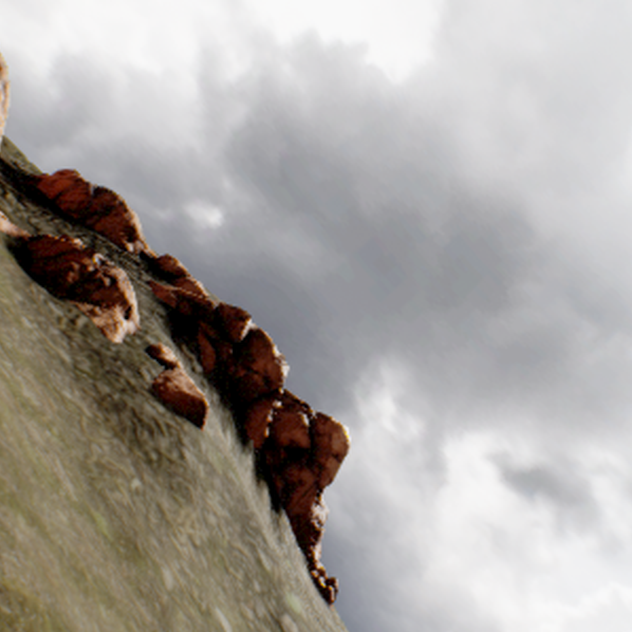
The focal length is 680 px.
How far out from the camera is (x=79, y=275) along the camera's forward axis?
33.2 m

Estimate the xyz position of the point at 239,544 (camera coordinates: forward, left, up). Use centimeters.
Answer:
(2870, 279, -911)

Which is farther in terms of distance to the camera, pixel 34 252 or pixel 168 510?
pixel 34 252

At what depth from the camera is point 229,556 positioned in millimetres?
27086

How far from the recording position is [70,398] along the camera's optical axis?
2450 cm

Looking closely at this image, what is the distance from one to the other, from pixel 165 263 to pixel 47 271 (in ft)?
47.6

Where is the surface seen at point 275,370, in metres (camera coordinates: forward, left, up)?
(43.39, 2.16, -3.31)

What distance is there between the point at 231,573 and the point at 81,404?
8.24 m

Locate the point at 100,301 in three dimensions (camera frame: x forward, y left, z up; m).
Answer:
(33.40, 9.62, 0.80)

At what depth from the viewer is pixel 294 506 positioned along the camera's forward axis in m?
49.8

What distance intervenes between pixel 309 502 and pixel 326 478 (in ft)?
6.52

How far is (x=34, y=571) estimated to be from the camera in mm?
12416

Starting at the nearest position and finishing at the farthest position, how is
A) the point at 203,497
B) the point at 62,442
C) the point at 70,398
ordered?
1. the point at 62,442
2. the point at 70,398
3. the point at 203,497

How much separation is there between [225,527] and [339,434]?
944 inches

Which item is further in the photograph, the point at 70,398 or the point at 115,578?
the point at 70,398

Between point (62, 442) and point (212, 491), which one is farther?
point (212, 491)

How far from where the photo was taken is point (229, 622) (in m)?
23.4

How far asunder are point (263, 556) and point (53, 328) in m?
12.8

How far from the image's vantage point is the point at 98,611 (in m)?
14.9

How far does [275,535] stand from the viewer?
4335 centimetres

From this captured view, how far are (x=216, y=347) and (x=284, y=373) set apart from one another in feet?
16.1

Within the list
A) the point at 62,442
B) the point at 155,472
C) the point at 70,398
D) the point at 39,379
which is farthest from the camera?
the point at 155,472

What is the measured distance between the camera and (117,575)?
691 inches
